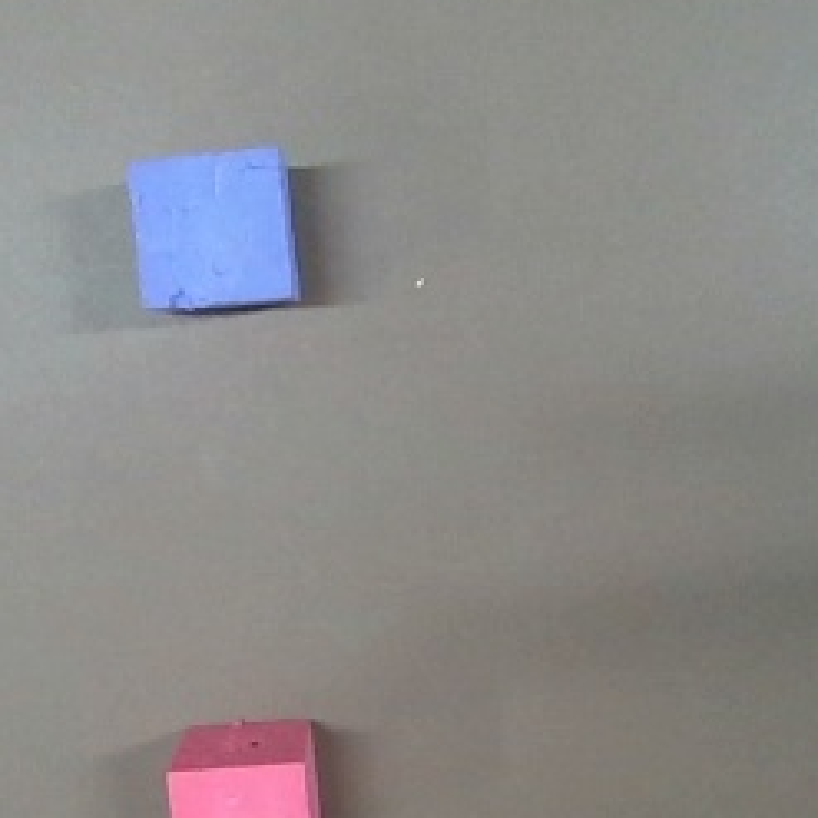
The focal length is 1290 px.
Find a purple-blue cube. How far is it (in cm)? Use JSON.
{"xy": [210, 210], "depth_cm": 50.8}
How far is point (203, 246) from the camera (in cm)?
51.0
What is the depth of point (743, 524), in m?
0.584
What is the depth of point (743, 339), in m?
0.570
